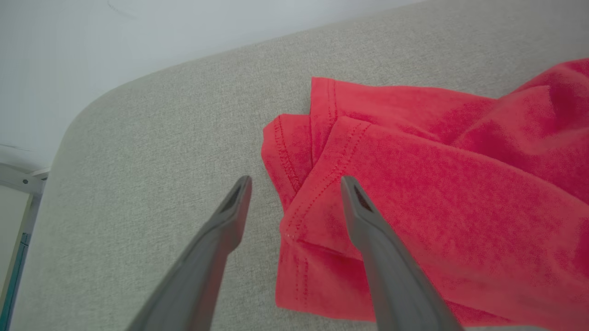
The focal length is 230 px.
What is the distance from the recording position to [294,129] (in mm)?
147

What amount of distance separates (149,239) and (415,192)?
17.8 cm

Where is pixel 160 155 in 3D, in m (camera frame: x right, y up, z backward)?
(-0.118, 0.003, -0.198)

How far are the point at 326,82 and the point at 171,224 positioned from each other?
0.15 meters

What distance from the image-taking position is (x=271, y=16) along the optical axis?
378mm

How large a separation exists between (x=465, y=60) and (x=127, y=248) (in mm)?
316

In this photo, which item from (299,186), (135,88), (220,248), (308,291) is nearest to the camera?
(220,248)

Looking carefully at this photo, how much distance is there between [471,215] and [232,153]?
0.511 feet

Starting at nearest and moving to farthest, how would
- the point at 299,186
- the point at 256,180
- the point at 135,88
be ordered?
the point at 299,186 → the point at 256,180 → the point at 135,88

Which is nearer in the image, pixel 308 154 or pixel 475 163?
pixel 475 163

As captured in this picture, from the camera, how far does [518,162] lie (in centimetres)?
10.7

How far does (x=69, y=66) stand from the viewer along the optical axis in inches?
14.61

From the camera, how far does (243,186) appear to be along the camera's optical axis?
99 mm

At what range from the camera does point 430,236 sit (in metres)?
0.10

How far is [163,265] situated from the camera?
0.15 metres

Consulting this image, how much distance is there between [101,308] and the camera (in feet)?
0.49

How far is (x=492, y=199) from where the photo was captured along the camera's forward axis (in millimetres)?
94

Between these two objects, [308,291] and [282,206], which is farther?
[282,206]

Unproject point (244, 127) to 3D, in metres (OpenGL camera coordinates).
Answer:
(-0.042, 0.027, -0.194)

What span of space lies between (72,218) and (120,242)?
69 mm

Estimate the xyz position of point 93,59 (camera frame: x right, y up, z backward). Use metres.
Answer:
(-0.342, 0.171, -0.371)

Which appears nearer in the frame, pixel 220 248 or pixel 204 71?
pixel 220 248

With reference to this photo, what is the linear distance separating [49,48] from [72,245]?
1.191 ft
